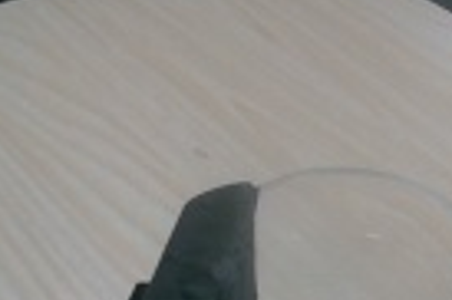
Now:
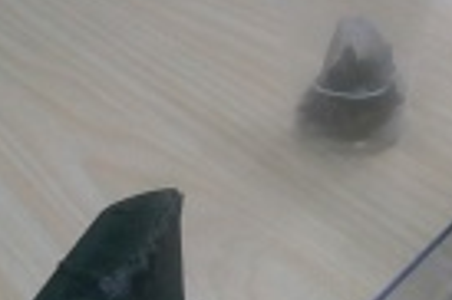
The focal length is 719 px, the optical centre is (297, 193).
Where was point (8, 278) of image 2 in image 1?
out of view
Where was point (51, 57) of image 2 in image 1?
out of view
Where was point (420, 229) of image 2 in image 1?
out of view
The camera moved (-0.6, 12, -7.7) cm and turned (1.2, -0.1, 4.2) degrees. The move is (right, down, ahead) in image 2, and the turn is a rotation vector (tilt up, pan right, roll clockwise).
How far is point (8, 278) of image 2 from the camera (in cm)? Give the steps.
Same point in image 1: out of view, so can't triangulate
Depth ≈ 24.6 cm
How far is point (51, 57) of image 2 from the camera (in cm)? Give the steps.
Same point in image 1: out of view, so can't triangulate
Depth ≈ 35.0 cm
